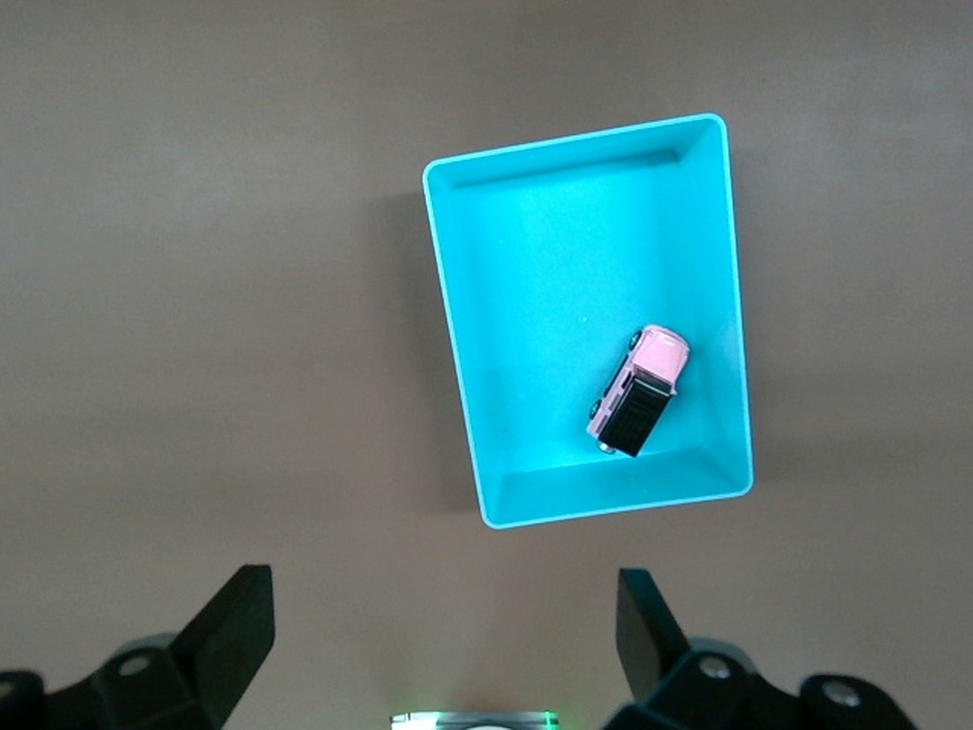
Horizontally, the pink jeep toy is offset from the gripper to the right.
The remaining forward travel before the fingers are even with the pink jeep toy is 39.1 cm.
